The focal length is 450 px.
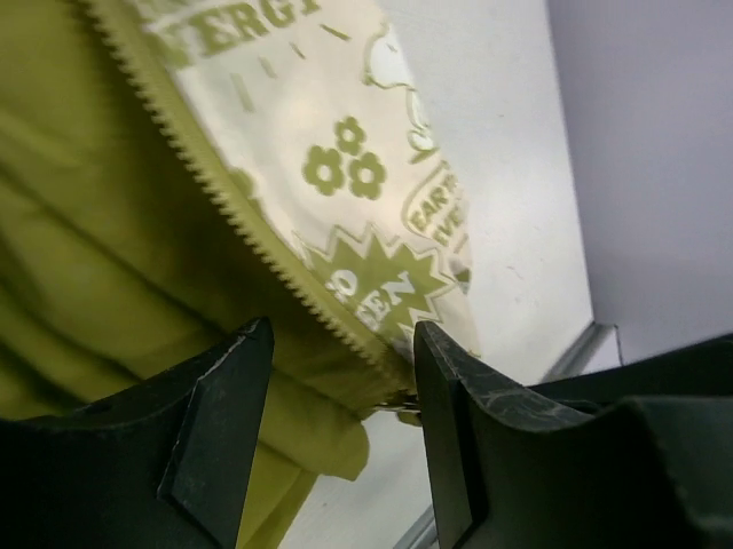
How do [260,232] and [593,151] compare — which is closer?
[260,232]

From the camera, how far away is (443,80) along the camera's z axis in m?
0.38

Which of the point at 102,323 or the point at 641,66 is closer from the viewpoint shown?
the point at 102,323

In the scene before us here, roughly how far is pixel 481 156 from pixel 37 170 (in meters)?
0.37

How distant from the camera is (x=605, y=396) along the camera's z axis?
186 mm

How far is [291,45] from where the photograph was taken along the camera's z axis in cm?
14.6

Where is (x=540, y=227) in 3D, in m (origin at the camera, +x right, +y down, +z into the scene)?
(0.207, -0.059, 0.509)

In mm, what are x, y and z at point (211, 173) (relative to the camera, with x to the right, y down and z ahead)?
(-40, -29, 122)

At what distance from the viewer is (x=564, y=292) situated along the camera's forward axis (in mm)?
557

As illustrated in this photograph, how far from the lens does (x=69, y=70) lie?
11.0cm

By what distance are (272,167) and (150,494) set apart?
0.321ft

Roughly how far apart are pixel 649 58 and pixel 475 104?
35.3cm

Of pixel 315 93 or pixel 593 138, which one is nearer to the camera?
pixel 315 93

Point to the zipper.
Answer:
[246,235]

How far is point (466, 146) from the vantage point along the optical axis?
0.40m

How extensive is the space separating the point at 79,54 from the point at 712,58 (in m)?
0.70

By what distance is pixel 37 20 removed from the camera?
10.3 centimetres

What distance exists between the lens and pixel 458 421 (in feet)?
0.26
